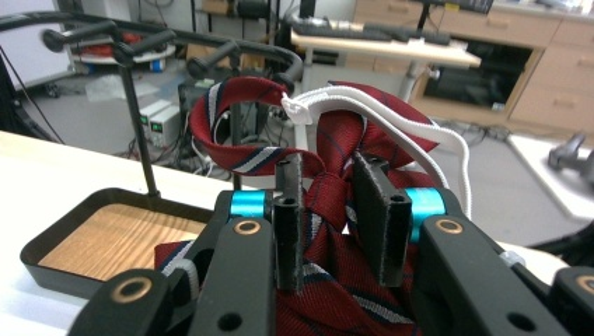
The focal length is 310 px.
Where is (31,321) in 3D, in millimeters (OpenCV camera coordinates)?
(-192, 112, 220)

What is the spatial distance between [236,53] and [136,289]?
16.7 cm

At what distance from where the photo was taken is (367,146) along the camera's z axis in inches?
4.24

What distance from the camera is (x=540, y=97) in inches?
83.88

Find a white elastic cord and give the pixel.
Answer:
[391,116]

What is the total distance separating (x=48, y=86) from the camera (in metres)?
2.010

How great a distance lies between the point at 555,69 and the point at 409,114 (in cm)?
263.3

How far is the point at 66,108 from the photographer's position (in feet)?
5.985

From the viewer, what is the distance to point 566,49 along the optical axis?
6.412 feet

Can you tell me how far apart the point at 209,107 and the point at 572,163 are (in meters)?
2.343

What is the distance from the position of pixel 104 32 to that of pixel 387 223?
0.703 ft

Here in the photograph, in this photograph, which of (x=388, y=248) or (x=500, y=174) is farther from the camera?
(x=500, y=174)

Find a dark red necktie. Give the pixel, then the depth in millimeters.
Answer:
[336, 132], 104 millimeters

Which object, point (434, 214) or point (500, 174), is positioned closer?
point (434, 214)

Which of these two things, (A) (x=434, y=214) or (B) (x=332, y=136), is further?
(B) (x=332, y=136)

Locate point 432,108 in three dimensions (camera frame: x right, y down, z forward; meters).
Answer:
(1.055, -0.461, 2.365)

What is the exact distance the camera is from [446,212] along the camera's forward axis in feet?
0.254

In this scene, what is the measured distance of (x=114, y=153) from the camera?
150.3cm

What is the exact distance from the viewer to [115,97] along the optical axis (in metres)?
2.029
